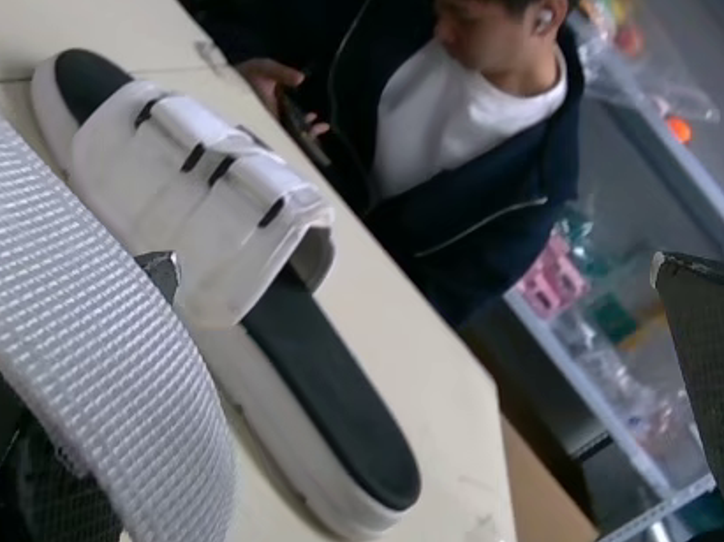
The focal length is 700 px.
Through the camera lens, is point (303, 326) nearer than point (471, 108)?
Yes

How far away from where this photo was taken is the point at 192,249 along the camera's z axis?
11.36 inches

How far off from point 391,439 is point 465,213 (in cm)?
61.3

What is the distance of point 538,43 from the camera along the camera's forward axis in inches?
34.09

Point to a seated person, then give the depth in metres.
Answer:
(458,101), 0.913 metres

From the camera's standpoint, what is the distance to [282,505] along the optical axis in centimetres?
28.8

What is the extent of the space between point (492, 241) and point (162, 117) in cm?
69.9

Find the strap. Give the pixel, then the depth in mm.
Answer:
(18,277), 60 mm

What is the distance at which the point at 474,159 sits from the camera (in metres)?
0.915

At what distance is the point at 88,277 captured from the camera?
0.067 m

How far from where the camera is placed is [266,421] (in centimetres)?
29.5

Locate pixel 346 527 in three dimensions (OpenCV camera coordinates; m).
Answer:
(-0.007, 0.108, 0.300)

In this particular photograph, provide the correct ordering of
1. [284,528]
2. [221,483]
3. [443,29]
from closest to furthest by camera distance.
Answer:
[221,483] < [284,528] < [443,29]

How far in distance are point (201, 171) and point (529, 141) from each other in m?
0.696

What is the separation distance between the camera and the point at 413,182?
3.118ft

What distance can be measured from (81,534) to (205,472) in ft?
0.046

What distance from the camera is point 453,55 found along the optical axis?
0.906 meters

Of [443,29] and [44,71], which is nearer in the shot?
[44,71]

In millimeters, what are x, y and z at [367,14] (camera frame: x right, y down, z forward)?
(8, -359, 950)
